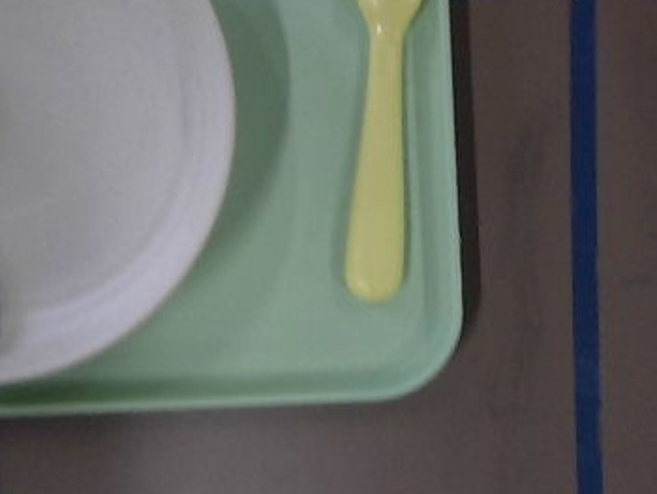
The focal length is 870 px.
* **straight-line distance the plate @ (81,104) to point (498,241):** 0.169 m
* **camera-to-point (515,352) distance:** 0.333 m
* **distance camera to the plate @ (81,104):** 0.346 m
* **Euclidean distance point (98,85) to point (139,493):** 0.162 m
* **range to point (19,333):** 0.359 m
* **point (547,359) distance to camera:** 0.331 m
